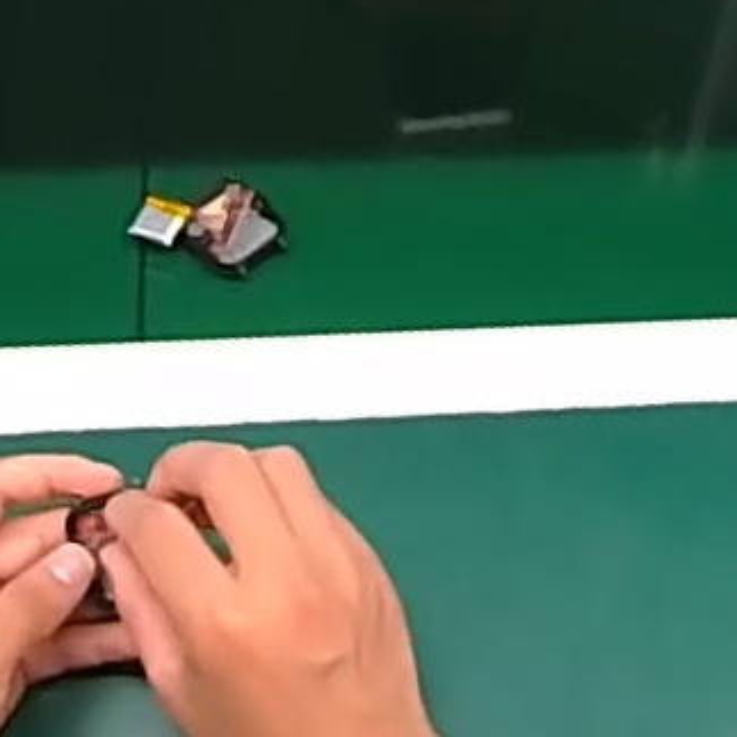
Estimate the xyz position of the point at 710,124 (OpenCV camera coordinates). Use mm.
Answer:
(247, -174, 1015)

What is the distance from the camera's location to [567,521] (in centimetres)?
52.8

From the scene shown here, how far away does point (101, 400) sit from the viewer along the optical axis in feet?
1.838

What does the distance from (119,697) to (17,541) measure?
69 millimetres

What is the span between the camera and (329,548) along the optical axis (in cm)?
42.5

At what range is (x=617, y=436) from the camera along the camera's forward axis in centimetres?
54.7

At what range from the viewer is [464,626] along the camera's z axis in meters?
0.504

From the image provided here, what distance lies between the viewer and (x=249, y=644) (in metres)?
0.403

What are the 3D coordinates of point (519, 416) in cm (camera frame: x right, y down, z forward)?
(6.1, 2.0, 55.4)

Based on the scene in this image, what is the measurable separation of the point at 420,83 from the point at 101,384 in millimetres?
682

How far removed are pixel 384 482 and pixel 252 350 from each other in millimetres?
84

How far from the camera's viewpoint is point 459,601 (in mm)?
509

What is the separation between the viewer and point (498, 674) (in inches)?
19.44

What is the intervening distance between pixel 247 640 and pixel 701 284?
0.299 m

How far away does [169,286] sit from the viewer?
0.601m

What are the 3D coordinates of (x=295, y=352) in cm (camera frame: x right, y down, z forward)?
(-3.0, -0.6, 57.1)
